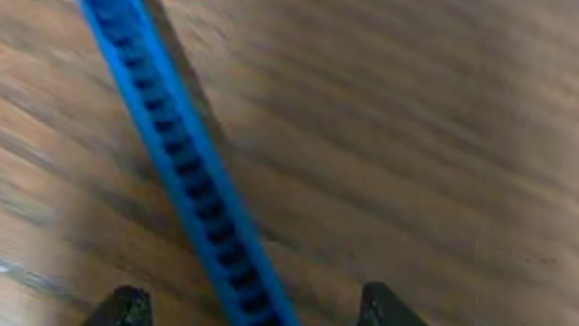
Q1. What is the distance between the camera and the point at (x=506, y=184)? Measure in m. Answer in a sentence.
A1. From the viewpoint of this photo, the point at (x=506, y=184) is 0.132 m away.

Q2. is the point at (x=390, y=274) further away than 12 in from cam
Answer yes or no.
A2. No

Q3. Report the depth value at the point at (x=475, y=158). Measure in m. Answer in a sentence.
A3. The point at (x=475, y=158) appears at a camera distance of 0.132 m.

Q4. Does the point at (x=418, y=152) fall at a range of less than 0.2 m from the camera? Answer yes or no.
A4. Yes

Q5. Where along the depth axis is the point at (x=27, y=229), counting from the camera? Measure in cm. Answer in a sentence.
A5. The point at (x=27, y=229) is at a depth of 11.4 cm.

